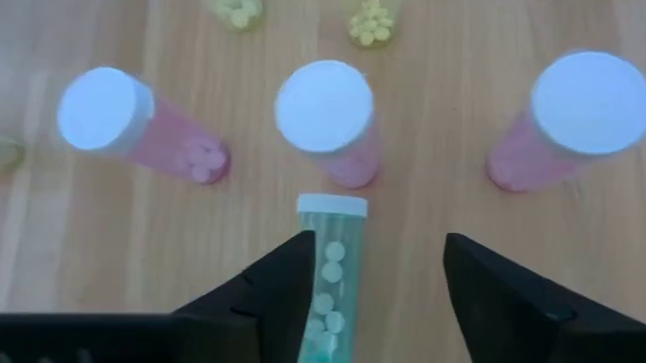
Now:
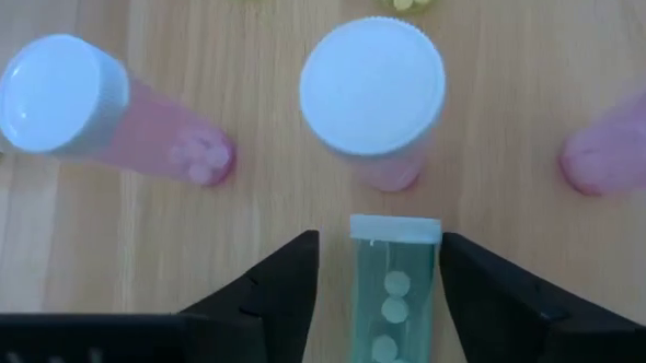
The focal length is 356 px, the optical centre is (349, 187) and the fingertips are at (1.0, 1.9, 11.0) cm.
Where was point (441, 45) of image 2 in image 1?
[398, 71]
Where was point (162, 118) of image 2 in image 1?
[175, 128]
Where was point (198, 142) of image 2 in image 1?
[200, 148]
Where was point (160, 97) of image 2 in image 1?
[175, 113]
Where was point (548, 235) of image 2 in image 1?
[475, 222]
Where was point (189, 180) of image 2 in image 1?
[192, 180]
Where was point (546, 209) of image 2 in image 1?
[475, 201]
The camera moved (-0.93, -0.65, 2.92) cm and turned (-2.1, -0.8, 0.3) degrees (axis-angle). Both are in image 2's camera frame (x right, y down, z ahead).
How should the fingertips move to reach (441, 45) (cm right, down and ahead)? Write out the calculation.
Same point in image 1: (398, 71)
Lens distortion: small
Corrected for the turn = (398, 71) rotated by (2.1, 0.8, -0.3) degrees = (403, 56)
Shift in x = 403 - 441 = -38 px
Pixels from centre = 403 - 349 = 54 px
Depth = (focal length * move right - pixels from centre * move ahead) / shift = (356 * (-0.93) - 54 * 2.92) / (-38) = (-331.08 - 157.68) / (-38) = -488.76 / (-38) = 12.9 cm
Right of the camera = (x - centre x) * depth / focal length = (441 - 349) * 12.9 / 356 = 3.3 cm
Down from the camera = (y - centre y) * depth / focal length = (45 - 187) * 12.9 / 356 = -5.1 cm
Offset = (right, down, depth) - fingertips = (3.3, -5.1, 12.9) - (1.0, 1.9, 11.0) = (2.3, -7.0, 1.9) cm
Would the fingertips close on that exact spot? no
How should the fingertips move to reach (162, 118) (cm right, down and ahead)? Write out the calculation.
Same point in image 1: (175, 128)
Lens distortion: small
Corrected for the turn = (175, 128) rotated by (2.1, 0.8, -0.3) degrees = (180, 116)
Shift in x = 180 - 162 = 18 px
Pixels from centre = 180 - 349 = -169 px
Depth = (focal length * move right - pixels from centre * move ahead) / shift = (356 * (-0.93) - (-169) * 2.92) / 18 = (-331.08 - (-493.48)) / 18 = 162.4 / 18 = 9.0 cm
Right of the camera = (x - centre x) * depth / focal length = (162 - 349) * 9.0 / 356 = -4.7 cm
Down from the camera = (y - centre y) * depth / focal length = (118 - 187) * 9.0 / 356 = -1.7 cm
Offset = (right, down, depth) - fingertips = (-4.7, -1.7, 9.0) - (1.0, 1.9, 11.0) = (-5.7, -3.6, -2.0) cm
Would the fingertips close on that exact spot? no
